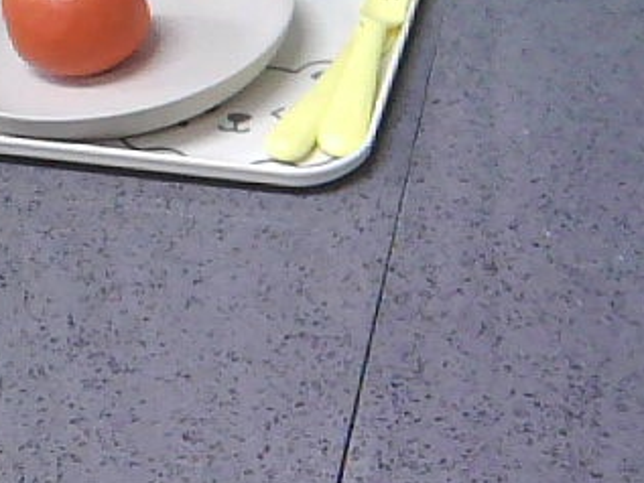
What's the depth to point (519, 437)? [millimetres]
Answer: approx. 347 millimeters
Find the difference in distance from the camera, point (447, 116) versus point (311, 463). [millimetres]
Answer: approx. 155 millimeters
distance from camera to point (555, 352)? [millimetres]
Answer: approx. 376 millimeters
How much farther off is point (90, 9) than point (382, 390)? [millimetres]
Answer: approx. 123 millimeters
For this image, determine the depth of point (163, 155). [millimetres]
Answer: approx. 456 millimeters
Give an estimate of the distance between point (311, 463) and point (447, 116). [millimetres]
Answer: approx. 218 millimeters
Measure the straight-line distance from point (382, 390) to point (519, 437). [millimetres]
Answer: approx. 52 millimeters
